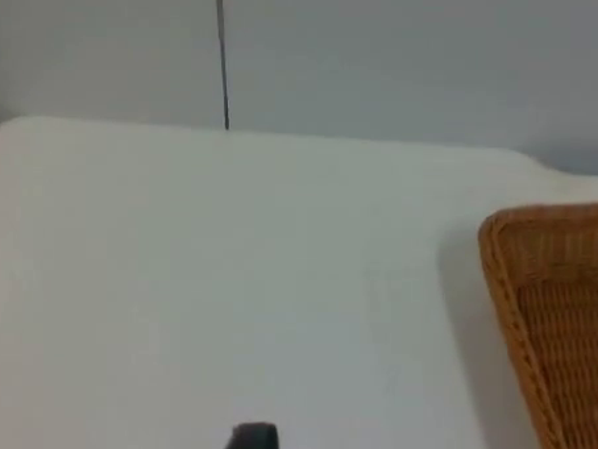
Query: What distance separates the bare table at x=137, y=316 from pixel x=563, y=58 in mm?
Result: About 412 mm.
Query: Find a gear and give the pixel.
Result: I can't answer that: there isn't a gear in the photo.
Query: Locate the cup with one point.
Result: This photo doesn't show any cup.
